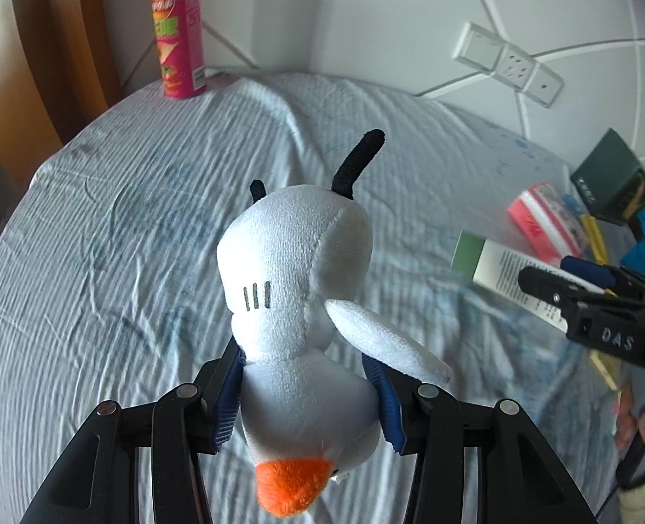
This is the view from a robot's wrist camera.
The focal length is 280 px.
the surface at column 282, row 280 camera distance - 0.08 meters
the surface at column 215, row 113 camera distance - 0.32 meters
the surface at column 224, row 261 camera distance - 0.10 meters
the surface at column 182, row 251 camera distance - 0.22 meters
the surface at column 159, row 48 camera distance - 0.25 meters
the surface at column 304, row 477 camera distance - 0.06 meters
